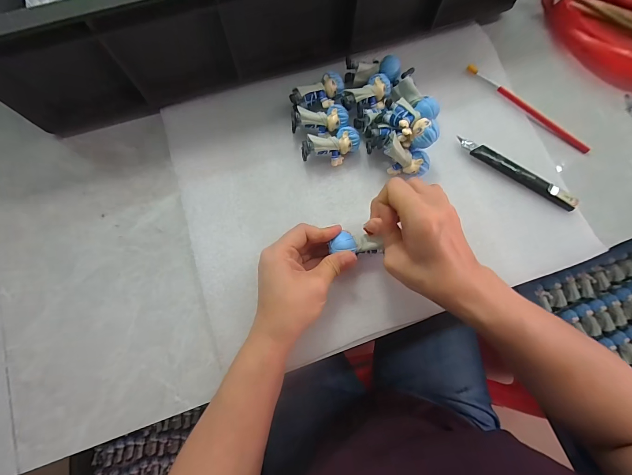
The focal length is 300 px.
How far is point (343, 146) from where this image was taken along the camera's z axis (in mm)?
317

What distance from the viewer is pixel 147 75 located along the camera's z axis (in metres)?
0.307

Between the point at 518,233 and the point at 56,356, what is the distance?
47.7 cm

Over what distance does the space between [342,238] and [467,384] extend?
0.344 m

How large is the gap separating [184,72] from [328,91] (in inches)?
6.16

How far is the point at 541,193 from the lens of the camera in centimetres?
32.2

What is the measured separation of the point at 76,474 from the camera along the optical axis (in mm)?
839

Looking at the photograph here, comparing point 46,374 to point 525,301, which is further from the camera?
point 46,374

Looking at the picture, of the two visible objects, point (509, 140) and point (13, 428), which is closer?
point (13, 428)

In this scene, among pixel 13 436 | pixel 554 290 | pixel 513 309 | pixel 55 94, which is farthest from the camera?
pixel 554 290

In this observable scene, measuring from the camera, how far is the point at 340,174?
332mm

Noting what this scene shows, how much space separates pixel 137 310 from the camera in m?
0.299

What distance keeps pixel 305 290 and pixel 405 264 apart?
8.3 centimetres

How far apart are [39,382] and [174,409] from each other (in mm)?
129

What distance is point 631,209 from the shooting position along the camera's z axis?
0.337m

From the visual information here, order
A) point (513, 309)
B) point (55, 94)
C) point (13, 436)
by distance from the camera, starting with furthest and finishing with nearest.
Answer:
point (55, 94) → point (13, 436) → point (513, 309)

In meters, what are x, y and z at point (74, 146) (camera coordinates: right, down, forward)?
(-0.272, -0.102, 0.338)

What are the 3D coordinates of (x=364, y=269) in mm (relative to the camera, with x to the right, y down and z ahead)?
(49, 33, 304)

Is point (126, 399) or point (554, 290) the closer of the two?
point (126, 399)

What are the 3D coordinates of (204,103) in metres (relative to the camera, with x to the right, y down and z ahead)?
(-0.130, -0.156, 0.351)

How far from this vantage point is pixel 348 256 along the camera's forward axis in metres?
0.267

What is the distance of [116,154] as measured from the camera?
1.102 feet

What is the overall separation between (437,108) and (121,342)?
0.402 m
